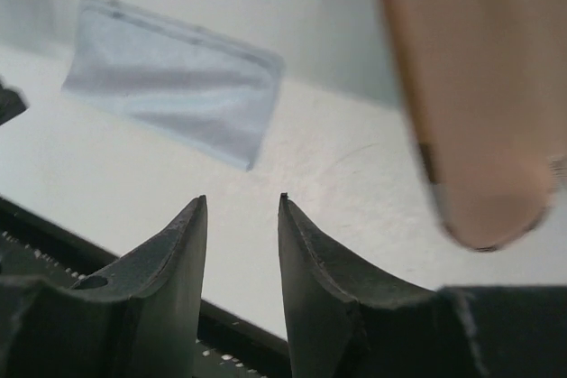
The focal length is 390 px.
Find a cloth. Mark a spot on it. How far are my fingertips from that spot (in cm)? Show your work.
Where the fingertips would meet: at (241, 207), depth ≈ 14.9 cm
Cloth: at (164, 73), depth ≈ 23.5 cm
Ahead = object depth − fingertip depth = 23.5 − 14.9 = 8.6 cm
Right of the fingertips ≈ -4.8 cm
Down from the fingertips ≈ -7.1 cm
Straight-line distance = √(ahead² + right² + down²) = √(8.6² + (-4.8)² + (-7.1)²) = 12.1 cm
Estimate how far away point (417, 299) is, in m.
0.040
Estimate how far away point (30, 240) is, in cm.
35.4
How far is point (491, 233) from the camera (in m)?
0.155
